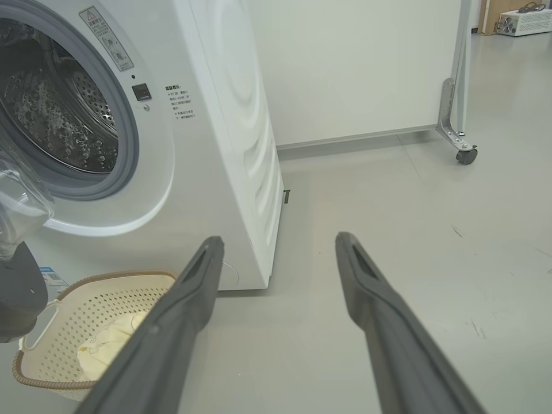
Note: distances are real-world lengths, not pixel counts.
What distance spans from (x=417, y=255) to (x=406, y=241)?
5.0 cm

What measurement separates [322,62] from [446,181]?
0.54 m

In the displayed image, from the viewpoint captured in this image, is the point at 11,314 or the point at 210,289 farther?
the point at 11,314

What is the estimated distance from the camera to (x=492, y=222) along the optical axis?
0.69 m

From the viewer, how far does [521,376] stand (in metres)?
0.43

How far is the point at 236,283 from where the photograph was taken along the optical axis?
630 millimetres

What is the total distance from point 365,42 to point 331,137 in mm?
322

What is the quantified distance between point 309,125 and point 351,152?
21.0 centimetres

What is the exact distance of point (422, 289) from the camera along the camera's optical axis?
0.59m

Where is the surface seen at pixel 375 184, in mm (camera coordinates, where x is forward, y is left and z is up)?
(915, -317, 71)

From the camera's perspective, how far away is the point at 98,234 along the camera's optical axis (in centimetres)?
58.1

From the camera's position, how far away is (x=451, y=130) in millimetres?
975

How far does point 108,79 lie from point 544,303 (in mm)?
827

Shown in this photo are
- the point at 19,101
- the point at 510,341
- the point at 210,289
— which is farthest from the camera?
the point at 19,101

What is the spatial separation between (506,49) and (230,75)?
7.333 feet

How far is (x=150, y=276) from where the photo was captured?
0.60 metres

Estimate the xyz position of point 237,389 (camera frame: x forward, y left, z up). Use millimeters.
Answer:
(506, 68, -323)

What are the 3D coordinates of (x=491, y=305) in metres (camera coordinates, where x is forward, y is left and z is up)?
(0.535, -0.412, -0.188)

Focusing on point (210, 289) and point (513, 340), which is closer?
point (210, 289)

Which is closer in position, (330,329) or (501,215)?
(330,329)

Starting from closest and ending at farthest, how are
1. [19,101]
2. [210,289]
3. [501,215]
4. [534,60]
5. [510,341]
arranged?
[210,289] < [510,341] < [19,101] < [501,215] < [534,60]

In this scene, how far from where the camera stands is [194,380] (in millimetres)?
521

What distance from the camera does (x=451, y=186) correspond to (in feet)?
2.74
